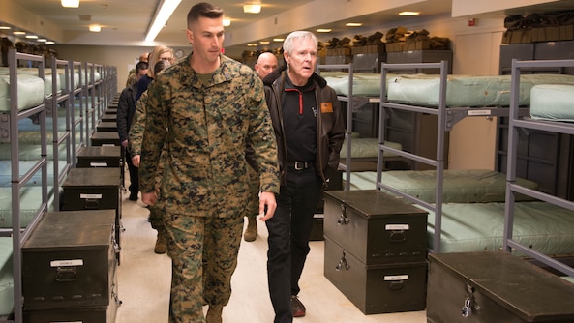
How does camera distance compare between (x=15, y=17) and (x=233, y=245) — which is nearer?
(x=233, y=245)

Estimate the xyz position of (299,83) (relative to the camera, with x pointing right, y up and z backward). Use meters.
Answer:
(0.08, 0.50, -4.35)

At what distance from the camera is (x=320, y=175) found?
435 cm

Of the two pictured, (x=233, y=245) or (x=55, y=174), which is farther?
(x=55, y=174)

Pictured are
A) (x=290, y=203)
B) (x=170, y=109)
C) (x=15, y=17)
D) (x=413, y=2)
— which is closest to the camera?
(x=170, y=109)

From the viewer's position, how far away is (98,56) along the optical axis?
32.2m

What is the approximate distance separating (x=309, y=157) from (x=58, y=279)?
1.71 m

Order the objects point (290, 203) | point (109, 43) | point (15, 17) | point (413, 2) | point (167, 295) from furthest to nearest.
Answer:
point (109, 43) → point (15, 17) → point (413, 2) → point (167, 295) → point (290, 203)

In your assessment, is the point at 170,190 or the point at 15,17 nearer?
the point at 170,190

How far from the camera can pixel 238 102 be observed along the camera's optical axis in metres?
3.56

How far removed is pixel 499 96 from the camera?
5.39m

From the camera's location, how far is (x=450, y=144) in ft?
35.8

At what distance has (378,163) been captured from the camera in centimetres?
619

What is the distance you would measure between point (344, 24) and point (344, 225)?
9310mm

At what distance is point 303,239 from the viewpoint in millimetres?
4520

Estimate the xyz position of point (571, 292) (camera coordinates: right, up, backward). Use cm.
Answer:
(135, -62, -321)

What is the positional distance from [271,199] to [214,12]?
1014 mm

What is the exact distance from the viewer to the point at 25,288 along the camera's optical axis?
379 centimetres

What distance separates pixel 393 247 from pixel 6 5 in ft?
44.3

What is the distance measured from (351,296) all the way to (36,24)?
17973 mm

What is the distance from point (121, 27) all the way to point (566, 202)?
24947 millimetres

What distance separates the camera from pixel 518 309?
2897 mm

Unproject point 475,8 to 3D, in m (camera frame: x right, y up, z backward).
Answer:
(2.25, 1.83, -8.15)
